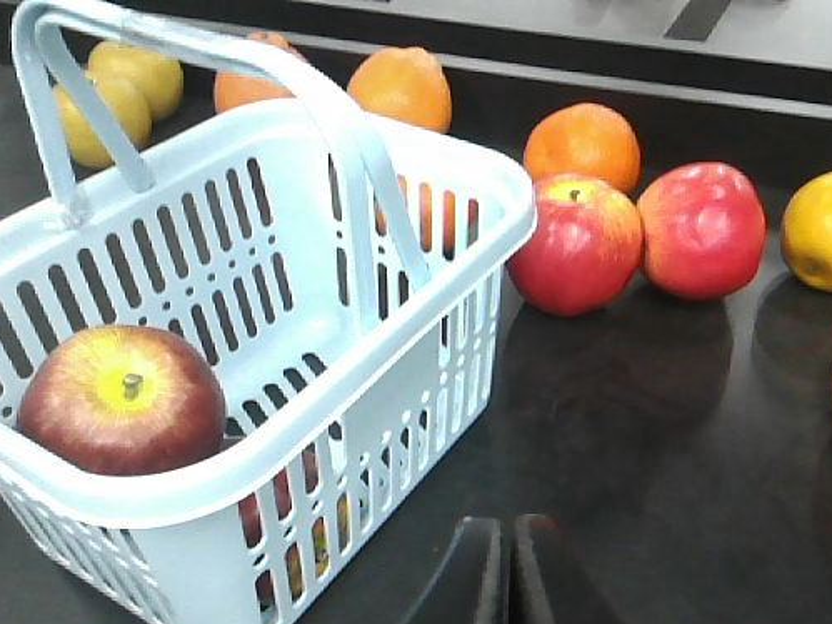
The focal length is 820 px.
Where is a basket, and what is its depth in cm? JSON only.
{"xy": [259, 234], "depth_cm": 48.2}
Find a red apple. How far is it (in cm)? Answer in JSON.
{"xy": [702, 212], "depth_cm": 51.9}
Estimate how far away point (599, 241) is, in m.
0.509
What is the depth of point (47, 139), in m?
0.355
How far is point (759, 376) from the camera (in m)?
0.537
